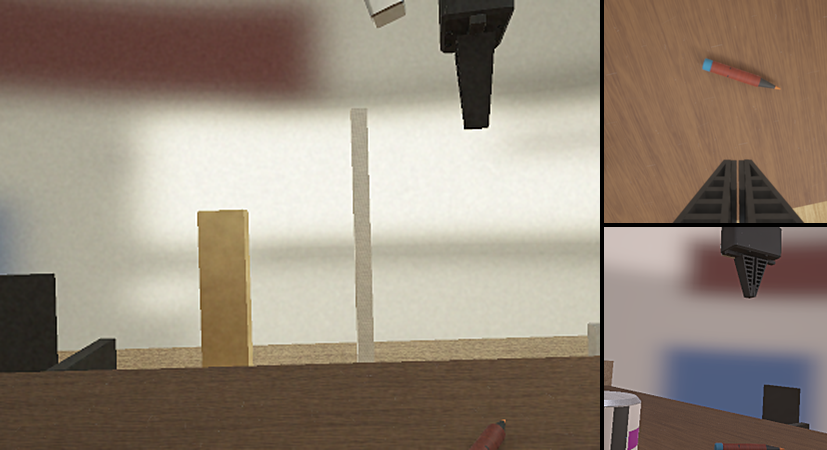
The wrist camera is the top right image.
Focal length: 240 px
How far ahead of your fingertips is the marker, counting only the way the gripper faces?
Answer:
0.239 m
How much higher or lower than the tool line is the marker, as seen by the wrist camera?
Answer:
0.003 m up
